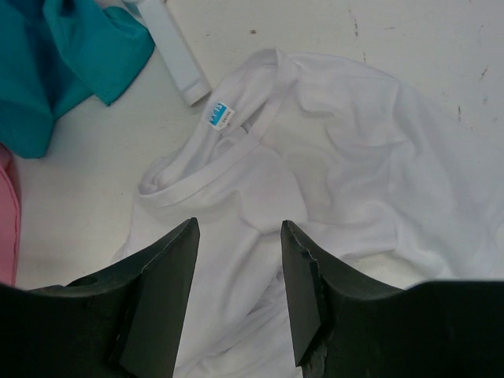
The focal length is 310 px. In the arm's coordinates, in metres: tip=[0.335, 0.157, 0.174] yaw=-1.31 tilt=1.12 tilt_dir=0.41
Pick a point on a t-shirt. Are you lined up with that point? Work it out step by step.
T-shirt: pixel (331, 146)
Spot straight below the gripper: (291, 244)
Error right in the picture ~ 0.042 m
Error up in the picture ~ 0.095 m
Picture right, in the arm's axes = (cos(yaw), sin(yaw)) = (cos(-1.31), sin(-1.31)) = (0.258, -0.966)
Picture up, in the arm's axes = (-sin(yaw), cos(yaw)) = (0.966, 0.258)
Move = error right * picture right + error up * picture up = 0.042 * (0.258, -0.966) + 0.095 * (0.966, 0.258) = (0.103, -0.016) m
Target = tip + move = (0.335, 0.157) + (0.103, -0.016) = (0.438, 0.141) m
Length of the move = sqrt(0.103**2 + (-0.016)**2) = 0.104 m
Lined up (within 0.02 m)? 0.104 >= 0.02, so no
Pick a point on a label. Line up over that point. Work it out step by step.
Label: pixel (223, 113)
Spot straight below the gripper: (291, 244)
Error right in the picture ~ -0.060 m
Error up in the picture ~ 0.125 m
Picture right, in the arm's axes = (cos(yaw), sin(yaw)) = (cos(-1.31), sin(-1.31)) = (0.258, -0.966)
Picture up, in the arm's axes = (-sin(yaw), cos(yaw)) = (0.966, 0.258)
Move = error right * picture right + error up * picture up = -0.060 * (0.258, -0.966) + 0.125 * (0.966, 0.258) = (0.105, 0.090) m
Target = tip + move = (0.335, 0.157) + (0.105, 0.090) = (0.440, 0.247) m
Length of the move = sqrt(0.105**2 + 0.090**2) = 0.138 m
Lined up to begin with (within 0.02 m)? 0.138 >= 0.02, so no
